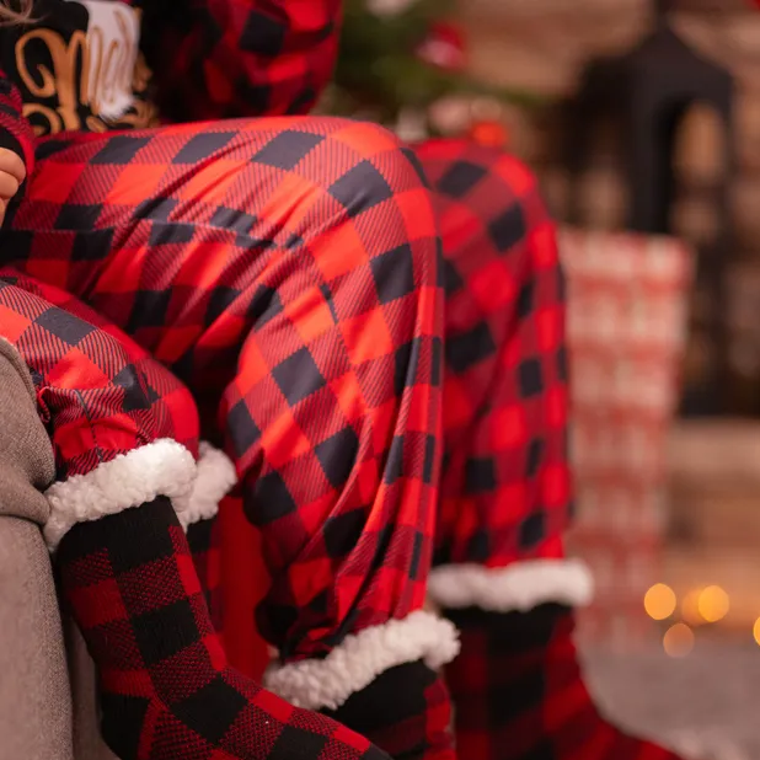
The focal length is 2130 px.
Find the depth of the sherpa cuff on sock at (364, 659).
Around 1.27 m

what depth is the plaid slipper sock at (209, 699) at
Around 1.21 m

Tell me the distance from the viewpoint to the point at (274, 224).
Around 1.29 m

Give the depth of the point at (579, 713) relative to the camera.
Around 1.56 m

